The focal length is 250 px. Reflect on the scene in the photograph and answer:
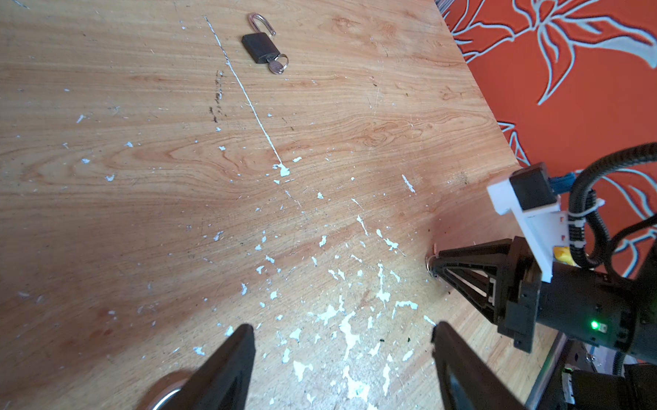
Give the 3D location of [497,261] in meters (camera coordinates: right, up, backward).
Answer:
(0.164, -0.050, -0.232)

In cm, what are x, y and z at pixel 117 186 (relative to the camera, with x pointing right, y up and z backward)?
(-15.0, 1.3, -18.6)

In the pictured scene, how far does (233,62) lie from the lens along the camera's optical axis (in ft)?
0.860

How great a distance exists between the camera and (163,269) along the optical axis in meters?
0.184

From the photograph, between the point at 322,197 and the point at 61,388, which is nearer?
the point at 61,388

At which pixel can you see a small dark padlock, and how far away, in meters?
(260, 47), 0.271 meters

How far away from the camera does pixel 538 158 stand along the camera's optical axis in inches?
22.10

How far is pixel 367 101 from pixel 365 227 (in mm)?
177

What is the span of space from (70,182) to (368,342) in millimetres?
258

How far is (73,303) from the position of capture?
0.160 metres

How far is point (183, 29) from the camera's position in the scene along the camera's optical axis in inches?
9.68

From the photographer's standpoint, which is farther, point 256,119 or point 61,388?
point 256,119

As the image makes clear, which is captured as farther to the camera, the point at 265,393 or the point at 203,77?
the point at 203,77

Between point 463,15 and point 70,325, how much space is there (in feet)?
2.851

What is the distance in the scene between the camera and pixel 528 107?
0.552m

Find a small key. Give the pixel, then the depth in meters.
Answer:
(277, 65), 0.281 meters

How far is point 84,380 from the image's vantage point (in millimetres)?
153

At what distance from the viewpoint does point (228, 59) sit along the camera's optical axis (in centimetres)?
26.0

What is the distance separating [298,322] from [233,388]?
133 mm
